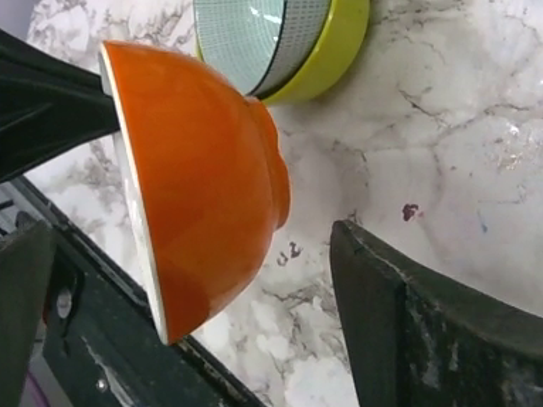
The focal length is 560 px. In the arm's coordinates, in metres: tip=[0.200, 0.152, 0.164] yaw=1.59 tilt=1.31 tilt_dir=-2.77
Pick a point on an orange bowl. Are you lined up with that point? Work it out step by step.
Orange bowl: pixel (207, 187)
Going straight down, the gripper lands at: (482, 255)
Error right in the picture ≈ -0.010 m
Error up in the picture ≈ 0.015 m
Picture right, in the arm's axes = (cos(yaw), sin(yaw)) = (cos(1.59), sin(1.59)) = (-0.019, 1.000)
Picture up, in the arm's axes = (-sin(yaw), cos(yaw)) = (-1.000, -0.019)
Move = error right · picture right + error up · picture up = -0.010 · (-0.019, 1.000) + 0.015 · (-1.000, -0.019) = (-0.015, -0.010) m
New position = tip + move = (0.200, 0.152) + (-0.015, -0.010) = (0.185, 0.142) m
Length of the move = √((-0.015)² + (-0.010)²) = 0.018 m
Lined up (within 0.02 m)? 0.018 < 0.02, so yes
